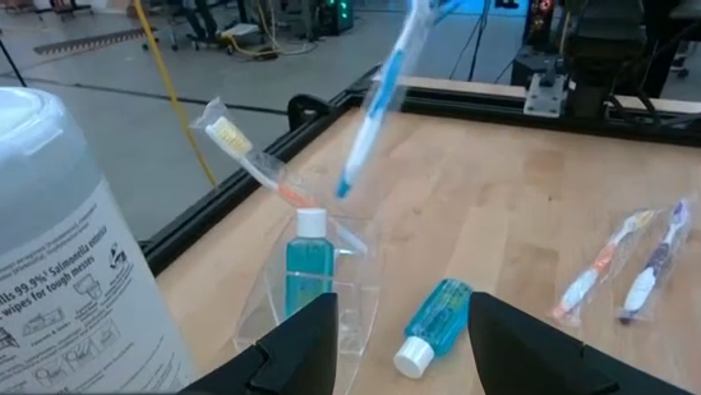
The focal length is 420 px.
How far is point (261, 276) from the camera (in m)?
0.39
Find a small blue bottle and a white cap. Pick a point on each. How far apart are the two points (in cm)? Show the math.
Small blue bottle: at (438, 324), depth ≈ 30.7 cm
White cap: at (415, 356), depth ≈ 28.5 cm
Gap in the image plane ≈ 2.6 cm
Depth gap = 30.7 − 28.5 = 2.2 cm
Distance = √(gap in the image plane² + depth gap²) = √(2.6² + 2.2²) = 3.4 cm
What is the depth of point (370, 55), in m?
3.89
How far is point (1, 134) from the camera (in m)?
0.13
